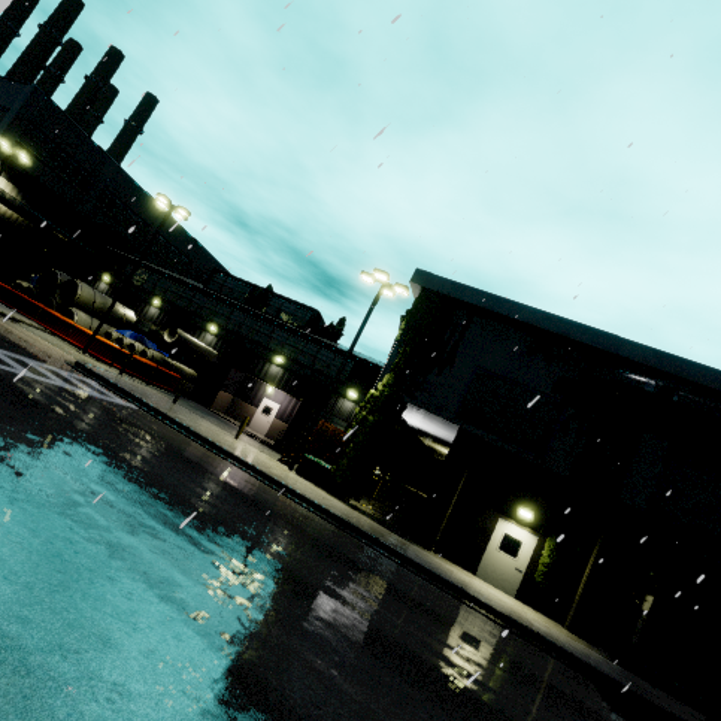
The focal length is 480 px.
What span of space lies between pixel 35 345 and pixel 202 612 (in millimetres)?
19639

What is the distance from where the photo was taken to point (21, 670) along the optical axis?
339 cm

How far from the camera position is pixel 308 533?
40.9ft

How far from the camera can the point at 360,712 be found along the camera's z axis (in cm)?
537

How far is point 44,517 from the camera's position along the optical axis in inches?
227

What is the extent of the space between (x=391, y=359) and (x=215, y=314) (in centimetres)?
1922

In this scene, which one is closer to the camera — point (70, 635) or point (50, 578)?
point (70, 635)

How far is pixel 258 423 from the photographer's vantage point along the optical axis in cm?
3450

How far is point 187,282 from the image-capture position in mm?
36805

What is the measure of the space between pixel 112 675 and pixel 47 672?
20.7 inches

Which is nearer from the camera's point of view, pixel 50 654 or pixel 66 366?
pixel 50 654

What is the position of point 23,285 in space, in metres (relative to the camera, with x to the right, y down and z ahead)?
(-24.53, -5.40, 33.01)

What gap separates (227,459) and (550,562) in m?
12.4

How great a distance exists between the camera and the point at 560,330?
19679mm

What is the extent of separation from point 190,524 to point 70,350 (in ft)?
68.9

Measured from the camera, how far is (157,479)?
32.7 feet

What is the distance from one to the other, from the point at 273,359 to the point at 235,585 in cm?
2715

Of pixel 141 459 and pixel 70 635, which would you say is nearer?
pixel 70 635

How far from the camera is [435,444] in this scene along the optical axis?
111 feet

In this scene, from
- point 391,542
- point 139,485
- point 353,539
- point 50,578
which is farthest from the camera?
point 391,542

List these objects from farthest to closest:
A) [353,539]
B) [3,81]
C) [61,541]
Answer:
[3,81]
[353,539]
[61,541]

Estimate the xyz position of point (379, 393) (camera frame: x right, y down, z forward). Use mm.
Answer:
(807, 1436, 21142)

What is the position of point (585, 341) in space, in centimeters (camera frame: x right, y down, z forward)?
(880, -78, 1937)
